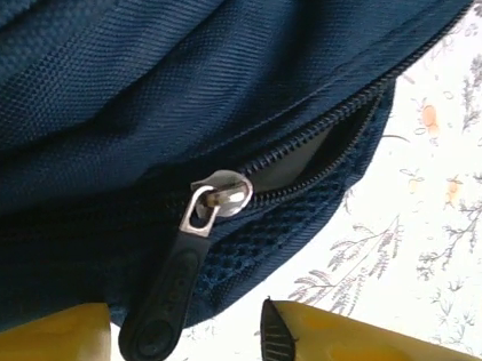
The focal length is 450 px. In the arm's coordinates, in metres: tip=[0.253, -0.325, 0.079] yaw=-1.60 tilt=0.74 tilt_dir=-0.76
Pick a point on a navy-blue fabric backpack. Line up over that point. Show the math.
Navy-blue fabric backpack: at (112, 94)
Going straight down, the gripper lands at: (189, 321)
Offset right in the image ≈ -0.018 m
Offset up in the image ≈ 0.046 m
Image right, in the arm's axes = (cos(yaw), sin(yaw)) = (cos(-1.60), sin(-1.60)) = (-0.029, -1.000)
Image up, in the arm's axes = (-sin(yaw), cos(yaw)) = (1.000, -0.029)
Move = offset right × image right + offset up × image up = -0.018 × (-0.029, -1.000) + 0.046 × (1.000, -0.029) = (0.047, 0.017) m
Target = tip + move = (0.253, -0.325) + (0.047, 0.017) = (0.300, -0.308) m
Distance to move = √(0.047² + 0.017²) = 0.050 m
Lined up before moving (within 0.02 m)? 0.050 ≥ 0.02, so no
